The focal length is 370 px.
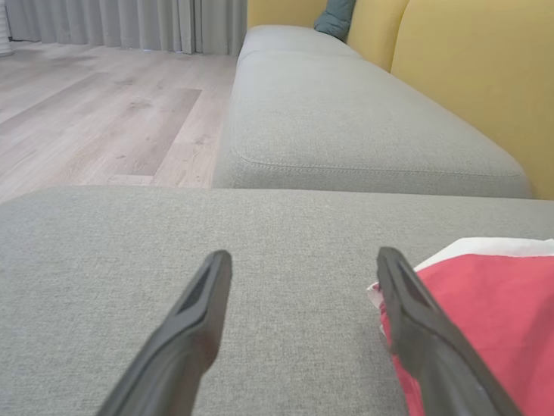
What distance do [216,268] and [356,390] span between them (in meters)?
0.146

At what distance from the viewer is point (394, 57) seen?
1.494 meters

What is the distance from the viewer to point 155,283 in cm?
27.2

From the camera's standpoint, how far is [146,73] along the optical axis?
102.37 inches

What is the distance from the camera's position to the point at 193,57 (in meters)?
3.345

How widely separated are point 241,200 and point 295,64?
904 millimetres

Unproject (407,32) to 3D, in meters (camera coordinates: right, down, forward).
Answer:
(0.490, -0.660, 1.383)

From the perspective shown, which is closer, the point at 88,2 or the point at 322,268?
the point at 322,268

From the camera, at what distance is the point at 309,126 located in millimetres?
666

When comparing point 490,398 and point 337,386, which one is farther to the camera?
point 337,386

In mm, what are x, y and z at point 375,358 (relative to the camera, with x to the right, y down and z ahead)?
(60, 91, 215)

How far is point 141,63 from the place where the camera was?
2.906m

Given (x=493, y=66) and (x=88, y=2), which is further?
(x=88, y=2)

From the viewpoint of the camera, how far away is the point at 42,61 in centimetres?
273.5

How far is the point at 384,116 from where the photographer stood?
0.726 metres

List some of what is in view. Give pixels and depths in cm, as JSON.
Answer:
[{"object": "garment", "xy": [544, 349], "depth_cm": 16.8}]

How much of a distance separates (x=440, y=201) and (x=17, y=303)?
414 mm

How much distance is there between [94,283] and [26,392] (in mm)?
87
